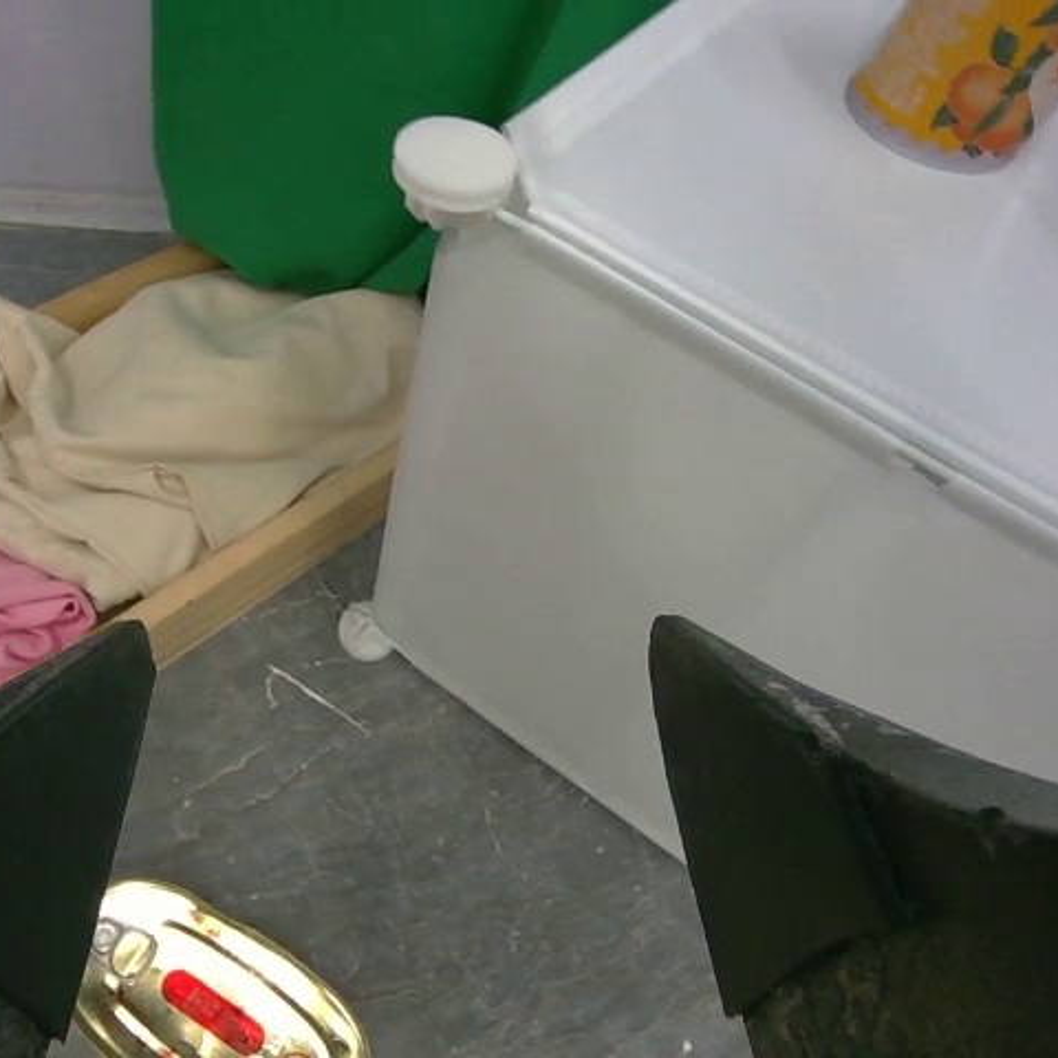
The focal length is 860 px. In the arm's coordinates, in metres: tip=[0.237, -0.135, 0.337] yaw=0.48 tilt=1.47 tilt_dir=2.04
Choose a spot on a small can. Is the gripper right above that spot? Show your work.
Small can: at (962, 82)
Where the gripper would land: (309, 938)
Offset right in the picture ≈ 0.183 m
Offset up in the picture ≈ 0.205 m
Picture right, in the arm's axes = (cos(yaw), sin(yaw)) = (cos(0.48), sin(0.48)) = (0.887, 0.462)
Picture up, in the arm's axes = (-sin(yaw), cos(yaw)) = (-0.462, 0.887)
Move = offset right * picture right + offset up * picture up = 0.183 * (0.887, 0.462) + 0.205 * (-0.462, 0.887) = (0.068, 0.266) m
New position = tip + move = (0.237, -0.135) + (0.068, 0.266) = (0.305, 0.131) m
Distance to move = sqrt(0.068^2 + 0.266^2) = 0.275 m
Lined up (within 0.02 m)? 0.275 >= 0.02, so no
